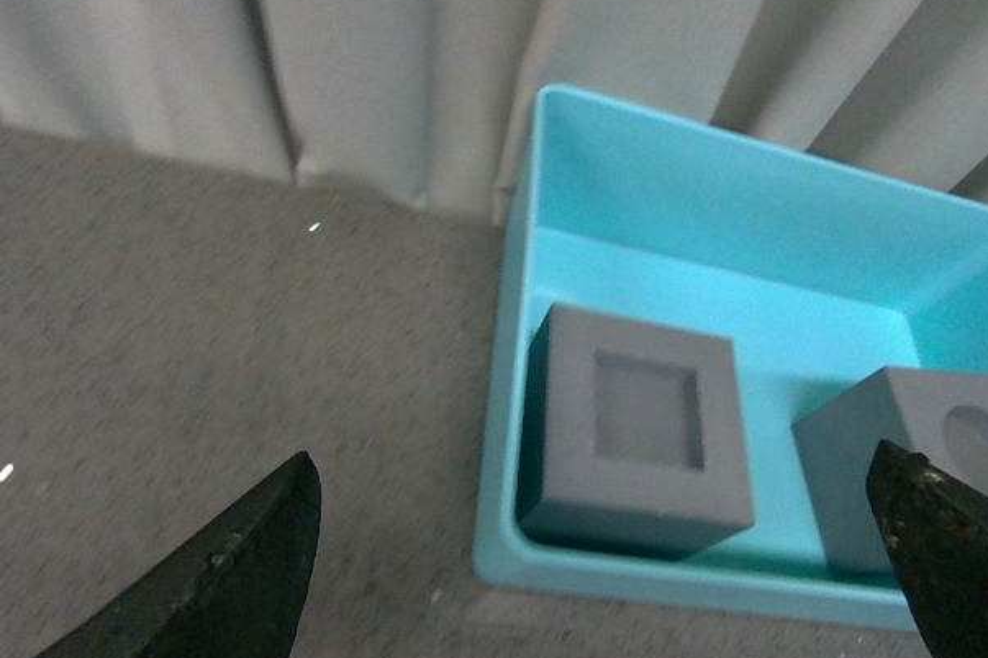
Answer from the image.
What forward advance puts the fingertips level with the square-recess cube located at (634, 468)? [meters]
0.123 m

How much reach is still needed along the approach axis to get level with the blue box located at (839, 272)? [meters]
0.333 m

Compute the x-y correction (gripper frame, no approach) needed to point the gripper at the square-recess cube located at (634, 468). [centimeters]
Right: 3.4 cm, then down: 10.3 cm

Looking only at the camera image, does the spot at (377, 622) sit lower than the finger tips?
Yes

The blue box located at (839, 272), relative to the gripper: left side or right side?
Right

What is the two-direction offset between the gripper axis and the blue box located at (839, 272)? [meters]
Right: 0.206 m, then down: 0.108 m

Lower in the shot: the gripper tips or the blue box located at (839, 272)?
The gripper tips

